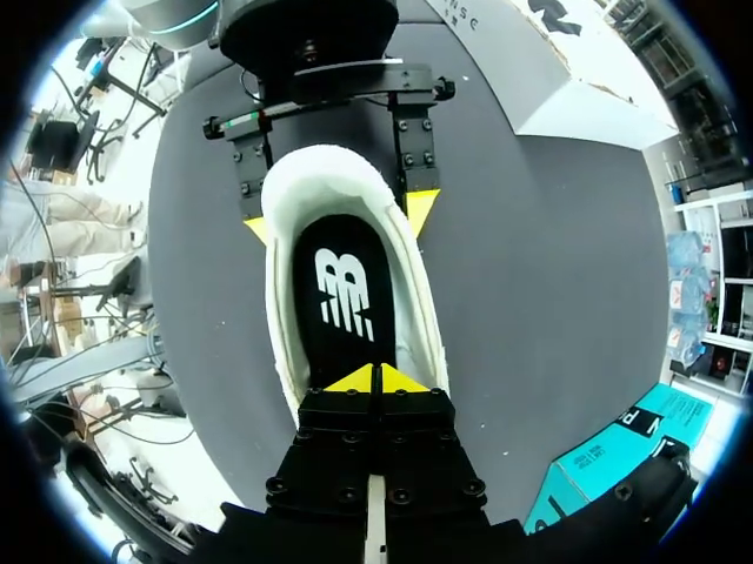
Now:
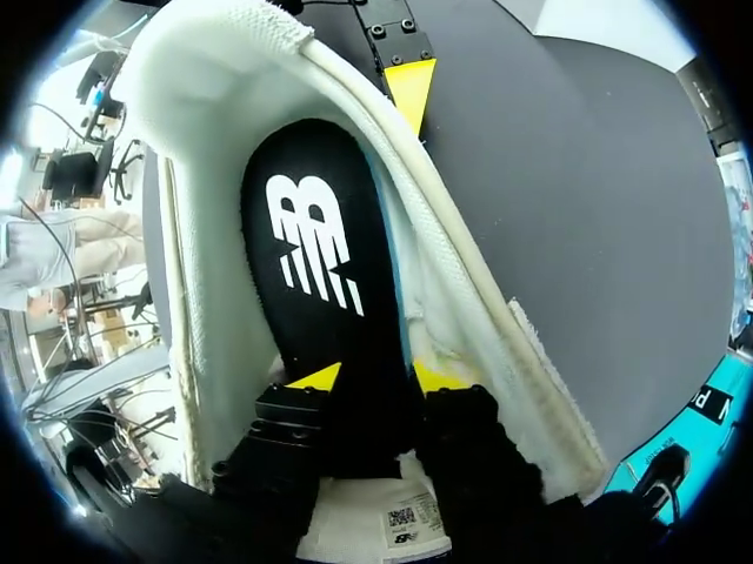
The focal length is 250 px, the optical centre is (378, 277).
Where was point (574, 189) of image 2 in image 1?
[510, 268]
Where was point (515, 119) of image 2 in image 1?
[479, 216]
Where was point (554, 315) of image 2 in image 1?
[485, 349]
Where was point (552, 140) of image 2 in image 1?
[501, 232]
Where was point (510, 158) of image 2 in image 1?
[468, 245]
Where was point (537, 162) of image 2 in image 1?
[486, 249]
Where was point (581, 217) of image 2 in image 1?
[511, 287]
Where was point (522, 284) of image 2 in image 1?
[464, 329]
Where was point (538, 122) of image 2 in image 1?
[494, 219]
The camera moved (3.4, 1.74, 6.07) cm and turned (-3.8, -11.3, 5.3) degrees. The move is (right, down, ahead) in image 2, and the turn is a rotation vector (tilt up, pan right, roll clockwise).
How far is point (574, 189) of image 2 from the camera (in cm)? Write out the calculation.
Same point in image 1: (510, 268)
Lens distortion: too large to triangulate
Depth ≈ 9.8 cm
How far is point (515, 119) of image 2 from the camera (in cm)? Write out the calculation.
Same point in image 1: (479, 216)
Lens distortion: too large to triangulate
Depth ≈ 10.1 cm
